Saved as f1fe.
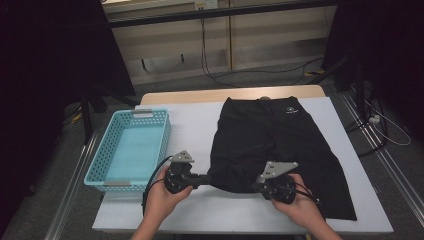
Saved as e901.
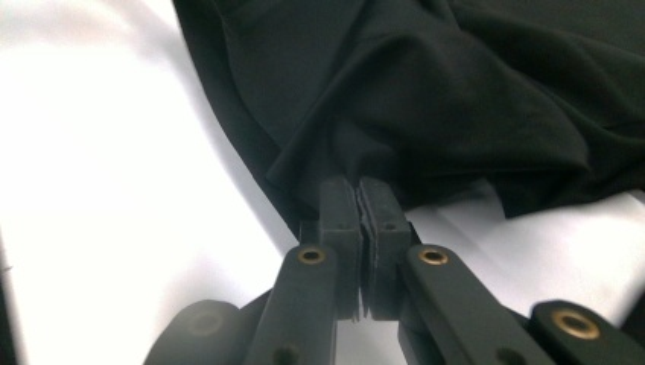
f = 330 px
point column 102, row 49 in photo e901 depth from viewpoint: 7 inches.
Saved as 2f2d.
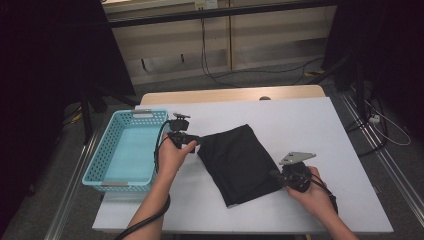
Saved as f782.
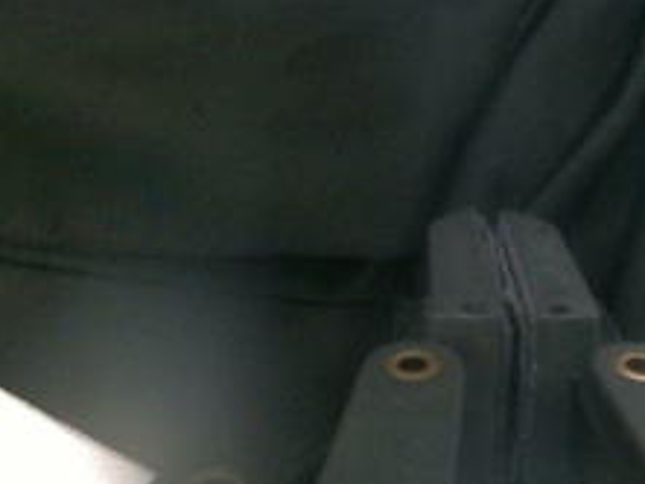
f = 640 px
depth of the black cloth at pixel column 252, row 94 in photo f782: 7 inches.
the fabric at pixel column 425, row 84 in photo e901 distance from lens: 4 inches.
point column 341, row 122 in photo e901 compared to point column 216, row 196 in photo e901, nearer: Point column 341, row 122 in photo e901.
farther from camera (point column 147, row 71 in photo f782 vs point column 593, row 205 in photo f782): Point column 147, row 71 in photo f782.
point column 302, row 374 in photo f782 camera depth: 5 inches.
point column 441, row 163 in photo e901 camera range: 4 inches.
